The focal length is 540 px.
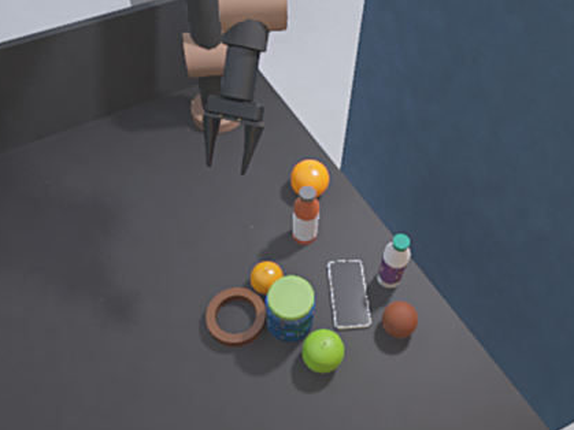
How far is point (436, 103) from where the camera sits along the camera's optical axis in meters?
1.377

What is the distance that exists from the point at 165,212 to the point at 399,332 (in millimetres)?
540

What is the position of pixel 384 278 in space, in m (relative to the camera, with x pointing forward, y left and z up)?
(1.042, -0.190, -0.125)

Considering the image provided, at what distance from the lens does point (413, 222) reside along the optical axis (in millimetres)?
1760

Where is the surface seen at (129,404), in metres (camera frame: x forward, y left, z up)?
(0.944, 0.261, -0.317)

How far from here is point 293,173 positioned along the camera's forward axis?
1.146 metres

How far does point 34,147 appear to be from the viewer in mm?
1252

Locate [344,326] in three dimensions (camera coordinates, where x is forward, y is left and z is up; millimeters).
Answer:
(1010, -108, -209)

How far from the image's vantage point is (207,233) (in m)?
1.131

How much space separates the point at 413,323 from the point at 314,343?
0.183 meters

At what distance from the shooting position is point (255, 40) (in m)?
0.808

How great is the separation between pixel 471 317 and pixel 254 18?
1.252 meters

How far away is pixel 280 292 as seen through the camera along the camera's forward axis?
0.937 meters

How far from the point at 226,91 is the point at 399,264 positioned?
0.438 m

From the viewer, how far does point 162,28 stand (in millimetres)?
1199

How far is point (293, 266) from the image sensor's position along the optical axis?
1.089 metres
